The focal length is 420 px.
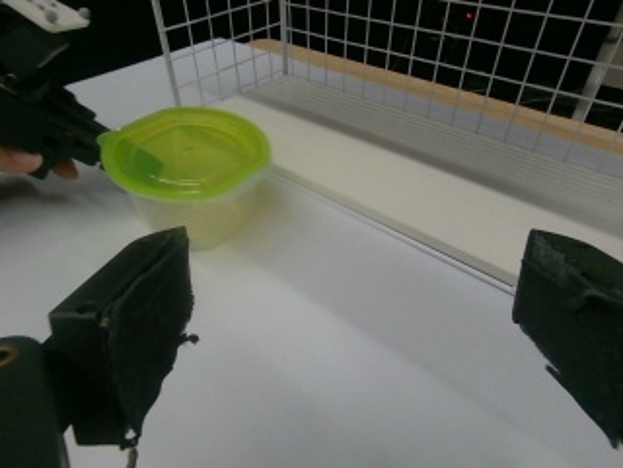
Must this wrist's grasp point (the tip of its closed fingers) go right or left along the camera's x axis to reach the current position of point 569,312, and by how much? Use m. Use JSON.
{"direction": "right", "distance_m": 0.039}

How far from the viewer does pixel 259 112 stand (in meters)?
0.427

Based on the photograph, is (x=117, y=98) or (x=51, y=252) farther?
(x=117, y=98)

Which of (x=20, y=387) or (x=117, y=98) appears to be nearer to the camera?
(x=20, y=387)

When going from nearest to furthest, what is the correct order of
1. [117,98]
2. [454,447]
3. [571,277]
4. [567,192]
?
[571,277]
[454,447]
[567,192]
[117,98]

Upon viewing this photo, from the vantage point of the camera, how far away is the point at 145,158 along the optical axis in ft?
0.980

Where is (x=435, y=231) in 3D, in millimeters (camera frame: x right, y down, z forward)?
(84, -2, 289)

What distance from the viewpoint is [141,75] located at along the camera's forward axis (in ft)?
1.797

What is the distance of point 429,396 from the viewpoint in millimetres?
213

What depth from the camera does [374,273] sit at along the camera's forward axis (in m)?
0.278

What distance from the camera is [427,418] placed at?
205mm

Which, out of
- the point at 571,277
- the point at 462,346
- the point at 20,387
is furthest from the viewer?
the point at 462,346

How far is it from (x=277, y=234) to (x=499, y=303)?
154mm

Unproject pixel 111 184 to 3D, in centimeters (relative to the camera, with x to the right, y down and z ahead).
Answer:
(-17.0, -4.2, 35.9)

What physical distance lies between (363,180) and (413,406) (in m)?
0.179

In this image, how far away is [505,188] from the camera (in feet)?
1.066

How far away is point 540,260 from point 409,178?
0.257 meters

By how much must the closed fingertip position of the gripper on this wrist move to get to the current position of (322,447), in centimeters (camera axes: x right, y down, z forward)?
(-0.4, 9.2, 8.3)

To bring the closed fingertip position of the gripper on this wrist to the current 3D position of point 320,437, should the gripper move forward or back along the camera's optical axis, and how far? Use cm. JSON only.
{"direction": "forward", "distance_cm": 8.6}

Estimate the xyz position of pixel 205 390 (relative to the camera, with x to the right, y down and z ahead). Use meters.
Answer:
(-0.054, 0.080, 0.216)

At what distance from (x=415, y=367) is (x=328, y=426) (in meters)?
0.057

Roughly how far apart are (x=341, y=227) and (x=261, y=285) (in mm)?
79

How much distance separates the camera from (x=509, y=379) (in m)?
0.221

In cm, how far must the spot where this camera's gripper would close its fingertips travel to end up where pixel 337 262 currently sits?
17.5

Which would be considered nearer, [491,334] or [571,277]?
[571,277]

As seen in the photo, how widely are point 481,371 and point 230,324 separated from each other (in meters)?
0.141

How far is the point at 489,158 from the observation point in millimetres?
357
